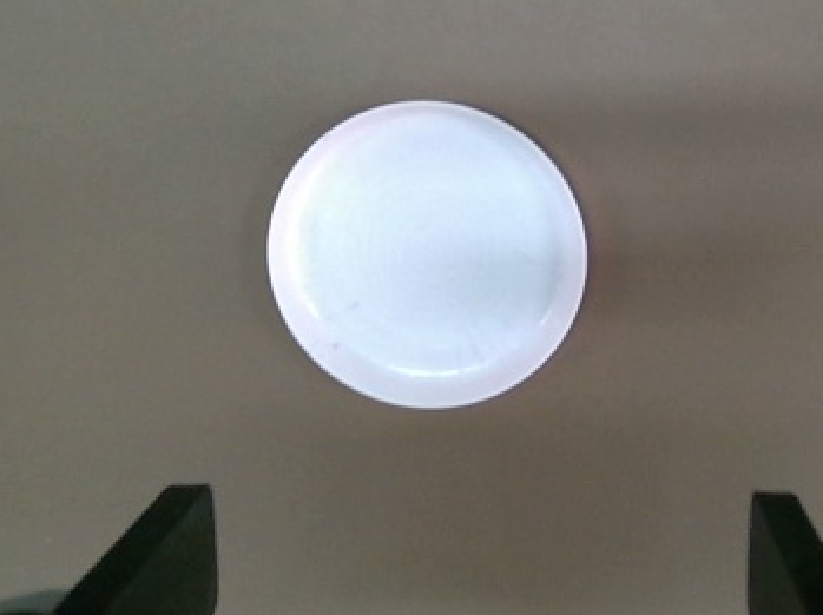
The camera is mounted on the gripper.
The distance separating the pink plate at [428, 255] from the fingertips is 386 mm.
